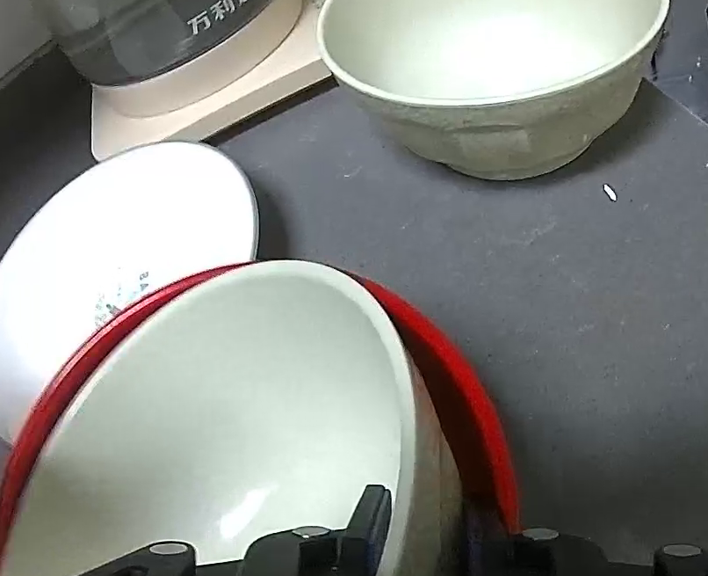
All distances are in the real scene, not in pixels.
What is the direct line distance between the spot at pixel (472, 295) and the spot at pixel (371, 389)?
About 0.11 m.
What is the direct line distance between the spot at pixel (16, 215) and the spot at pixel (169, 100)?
About 0.15 m.
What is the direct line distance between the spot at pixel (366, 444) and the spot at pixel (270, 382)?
About 0.03 m.
